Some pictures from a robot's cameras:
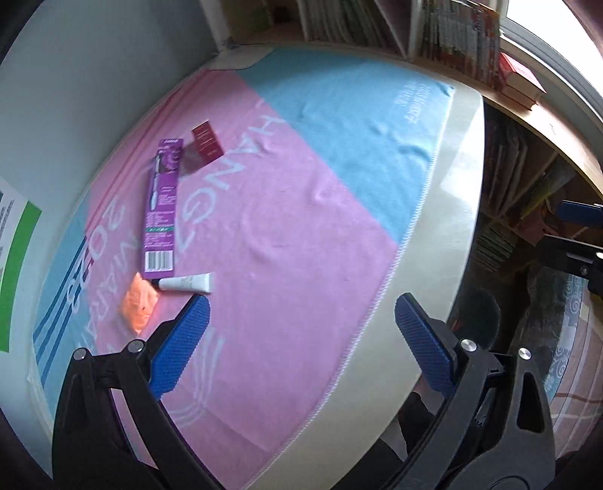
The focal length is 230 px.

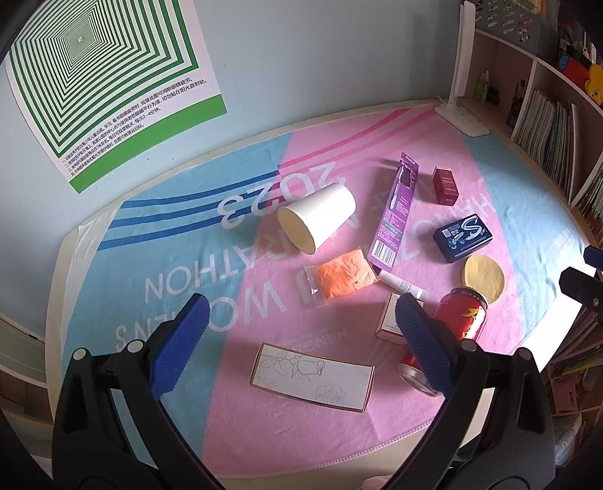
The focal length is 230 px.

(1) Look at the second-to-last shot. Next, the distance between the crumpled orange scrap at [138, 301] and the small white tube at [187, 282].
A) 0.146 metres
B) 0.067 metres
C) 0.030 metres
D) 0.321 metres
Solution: B)
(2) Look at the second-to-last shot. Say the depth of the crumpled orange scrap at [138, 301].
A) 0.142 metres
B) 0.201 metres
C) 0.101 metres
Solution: B)
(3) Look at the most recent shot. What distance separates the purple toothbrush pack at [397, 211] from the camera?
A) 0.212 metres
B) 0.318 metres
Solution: B)
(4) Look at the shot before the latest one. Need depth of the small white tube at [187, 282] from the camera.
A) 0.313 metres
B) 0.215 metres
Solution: B)
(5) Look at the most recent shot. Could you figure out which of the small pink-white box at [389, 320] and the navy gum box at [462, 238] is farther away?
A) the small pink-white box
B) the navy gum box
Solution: B)
